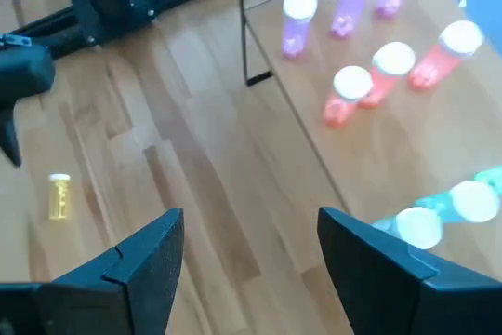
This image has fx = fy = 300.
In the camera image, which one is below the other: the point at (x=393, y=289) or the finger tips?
The point at (x=393, y=289).
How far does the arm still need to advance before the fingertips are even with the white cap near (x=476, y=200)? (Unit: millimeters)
About 78 millimeters.
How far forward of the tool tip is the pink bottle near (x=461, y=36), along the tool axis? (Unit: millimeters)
About 151 millimeters.
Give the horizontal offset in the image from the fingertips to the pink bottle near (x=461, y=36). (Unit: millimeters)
167 millimeters to the right.
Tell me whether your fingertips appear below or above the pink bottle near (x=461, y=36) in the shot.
Below.
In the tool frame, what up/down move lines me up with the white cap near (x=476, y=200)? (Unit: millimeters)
32 millimeters down.
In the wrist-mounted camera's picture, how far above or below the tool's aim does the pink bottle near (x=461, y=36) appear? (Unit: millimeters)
69 millimeters up.
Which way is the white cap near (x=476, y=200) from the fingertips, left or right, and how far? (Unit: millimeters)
151 millimeters to the right.
